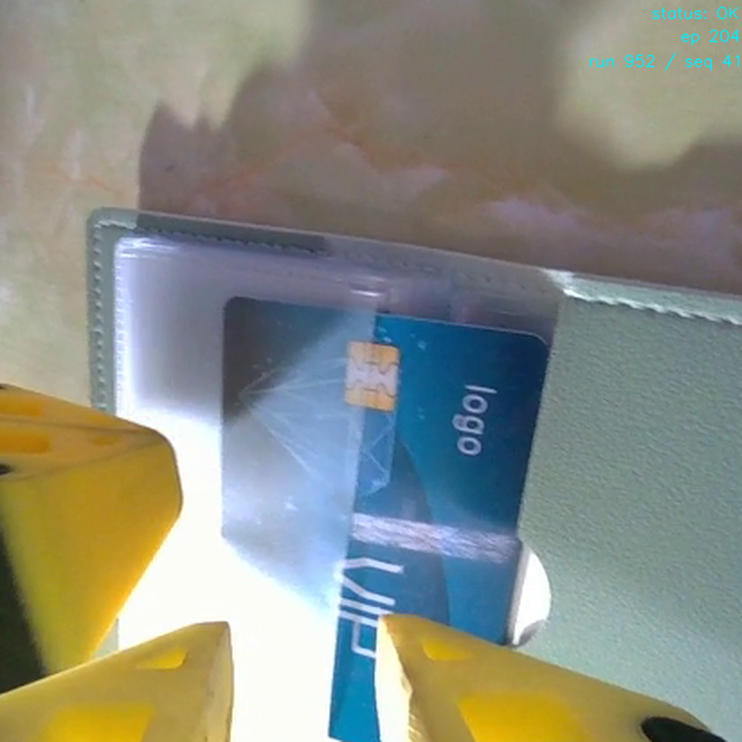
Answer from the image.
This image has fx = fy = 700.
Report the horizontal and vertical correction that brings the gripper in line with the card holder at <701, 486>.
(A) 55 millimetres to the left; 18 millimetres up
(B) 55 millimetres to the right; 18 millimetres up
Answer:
(B)
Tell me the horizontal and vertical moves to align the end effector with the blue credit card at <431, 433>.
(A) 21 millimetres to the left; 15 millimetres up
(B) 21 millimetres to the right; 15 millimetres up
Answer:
(B)
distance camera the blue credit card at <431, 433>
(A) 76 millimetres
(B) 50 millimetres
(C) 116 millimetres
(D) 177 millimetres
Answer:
(C)
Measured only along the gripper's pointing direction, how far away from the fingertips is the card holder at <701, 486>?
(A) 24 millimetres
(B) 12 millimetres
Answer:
(B)
